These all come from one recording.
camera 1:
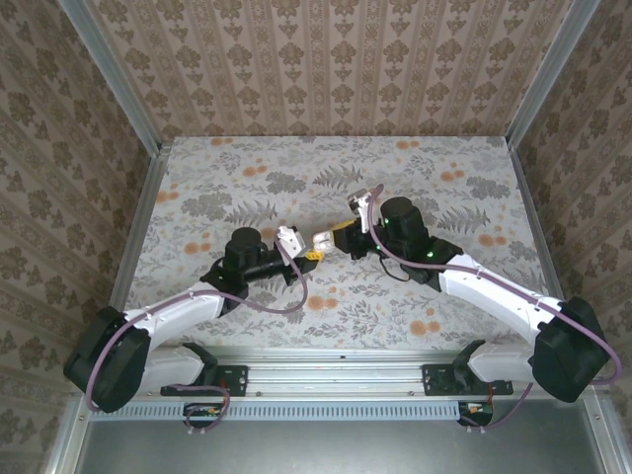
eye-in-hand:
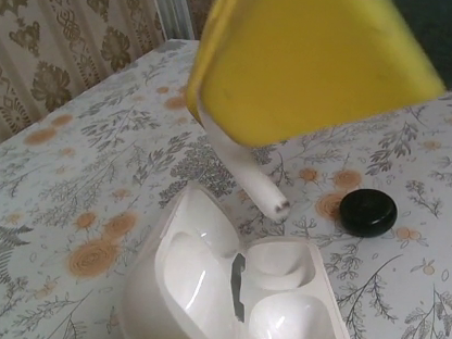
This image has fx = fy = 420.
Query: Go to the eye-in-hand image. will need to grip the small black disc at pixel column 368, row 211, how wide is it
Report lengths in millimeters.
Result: 48 mm
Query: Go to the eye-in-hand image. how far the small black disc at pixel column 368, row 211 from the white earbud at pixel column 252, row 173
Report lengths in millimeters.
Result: 273 mm
